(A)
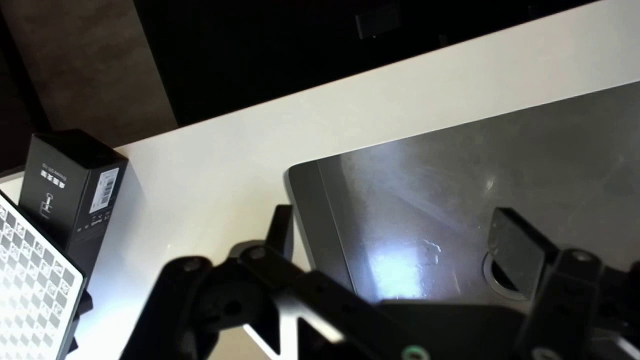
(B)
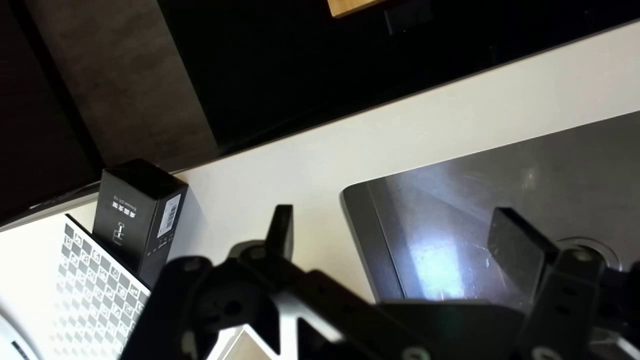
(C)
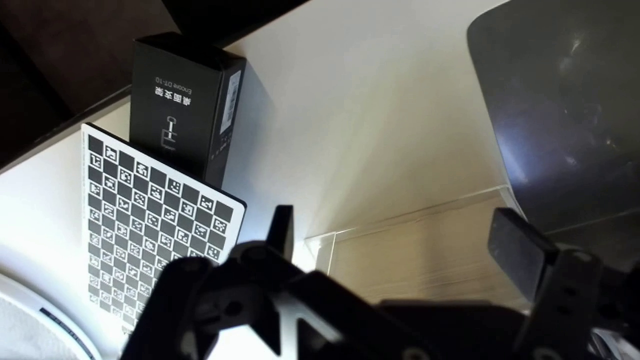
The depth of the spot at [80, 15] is 126 centimetres.
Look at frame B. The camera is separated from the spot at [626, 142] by 52 centimetres.
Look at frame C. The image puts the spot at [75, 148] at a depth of 48 centimetres.
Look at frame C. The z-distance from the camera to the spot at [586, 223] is 42 centimetres.
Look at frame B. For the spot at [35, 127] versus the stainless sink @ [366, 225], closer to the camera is the stainless sink @ [366, 225].
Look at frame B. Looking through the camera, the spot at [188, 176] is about 52 centimetres away.
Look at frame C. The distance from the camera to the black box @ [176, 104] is 35 centimetres.
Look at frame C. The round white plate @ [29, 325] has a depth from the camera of 61 centimetres.
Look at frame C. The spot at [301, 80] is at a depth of 39 centimetres.
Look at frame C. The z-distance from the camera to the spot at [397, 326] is 8 centimetres.
